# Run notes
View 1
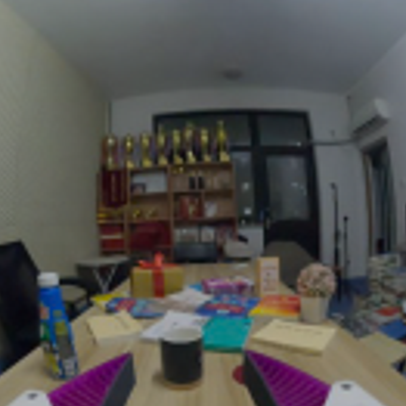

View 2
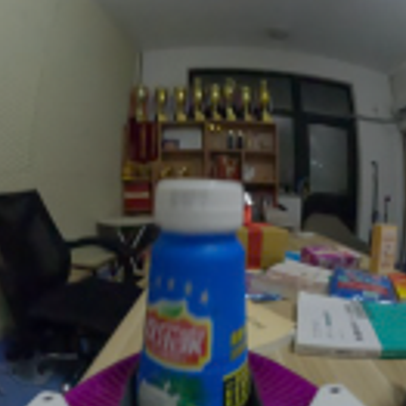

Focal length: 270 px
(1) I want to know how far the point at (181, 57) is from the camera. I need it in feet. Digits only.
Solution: 11.4
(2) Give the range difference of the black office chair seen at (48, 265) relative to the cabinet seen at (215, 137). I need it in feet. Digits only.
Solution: -6.9
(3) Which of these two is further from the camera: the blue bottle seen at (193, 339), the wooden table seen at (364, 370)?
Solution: wooden table
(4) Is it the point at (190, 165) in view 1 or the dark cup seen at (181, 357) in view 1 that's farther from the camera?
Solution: point at (190, 165) in view 1
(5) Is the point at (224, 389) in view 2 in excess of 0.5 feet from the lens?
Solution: nope
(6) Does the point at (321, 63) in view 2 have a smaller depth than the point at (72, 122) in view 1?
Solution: nope
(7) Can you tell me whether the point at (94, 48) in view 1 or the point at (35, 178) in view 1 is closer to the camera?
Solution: point at (35, 178) in view 1
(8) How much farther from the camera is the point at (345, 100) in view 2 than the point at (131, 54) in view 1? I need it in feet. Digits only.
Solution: 2.0
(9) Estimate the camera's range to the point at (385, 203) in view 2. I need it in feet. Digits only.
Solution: 10.2
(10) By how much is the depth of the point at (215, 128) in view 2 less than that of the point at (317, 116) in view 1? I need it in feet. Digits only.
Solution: 2.1
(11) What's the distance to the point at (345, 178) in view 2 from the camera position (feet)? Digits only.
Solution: 11.4
